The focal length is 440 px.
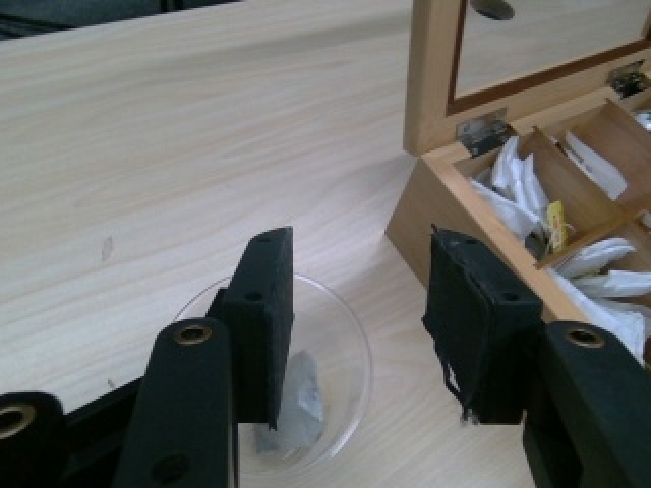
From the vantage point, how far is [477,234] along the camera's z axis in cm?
21.9

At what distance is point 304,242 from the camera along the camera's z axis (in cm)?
28.3

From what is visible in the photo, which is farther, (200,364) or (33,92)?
(33,92)

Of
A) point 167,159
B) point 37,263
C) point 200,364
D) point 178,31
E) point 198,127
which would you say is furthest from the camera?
point 178,31

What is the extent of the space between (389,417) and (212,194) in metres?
0.177

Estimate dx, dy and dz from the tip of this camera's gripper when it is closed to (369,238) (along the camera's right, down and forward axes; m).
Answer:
(0.019, -0.011, 0.178)

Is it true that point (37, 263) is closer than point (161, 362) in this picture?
No

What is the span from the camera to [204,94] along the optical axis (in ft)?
1.136

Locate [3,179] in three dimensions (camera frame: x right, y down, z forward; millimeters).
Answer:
(-206, -41, 280)

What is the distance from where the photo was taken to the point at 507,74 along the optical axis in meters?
0.246

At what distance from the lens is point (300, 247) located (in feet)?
0.923

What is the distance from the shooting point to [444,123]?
23.3cm

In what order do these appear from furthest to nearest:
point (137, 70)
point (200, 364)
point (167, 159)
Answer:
point (137, 70), point (167, 159), point (200, 364)

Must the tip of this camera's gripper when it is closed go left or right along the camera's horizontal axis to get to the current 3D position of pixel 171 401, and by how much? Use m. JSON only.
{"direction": "left", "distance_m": 0.030}

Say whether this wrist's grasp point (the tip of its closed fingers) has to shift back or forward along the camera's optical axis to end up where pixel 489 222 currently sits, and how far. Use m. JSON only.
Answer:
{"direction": "forward", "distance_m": 0.102}

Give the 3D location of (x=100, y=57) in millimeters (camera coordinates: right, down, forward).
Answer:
(-181, -150, 354)

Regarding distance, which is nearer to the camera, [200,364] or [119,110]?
[200,364]

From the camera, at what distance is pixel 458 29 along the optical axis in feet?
0.671

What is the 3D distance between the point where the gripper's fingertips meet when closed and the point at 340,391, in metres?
0.141

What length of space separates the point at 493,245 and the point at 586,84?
0.153 m

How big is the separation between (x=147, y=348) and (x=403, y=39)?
1.177 ft

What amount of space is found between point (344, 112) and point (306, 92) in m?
0.037

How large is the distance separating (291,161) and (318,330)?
13.0 cm

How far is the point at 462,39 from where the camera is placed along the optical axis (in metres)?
0.223

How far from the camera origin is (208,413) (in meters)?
0.055

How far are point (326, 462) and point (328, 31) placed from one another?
367 millimetres

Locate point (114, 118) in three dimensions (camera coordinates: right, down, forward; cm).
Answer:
(-15.3, -9.1, 32.0)
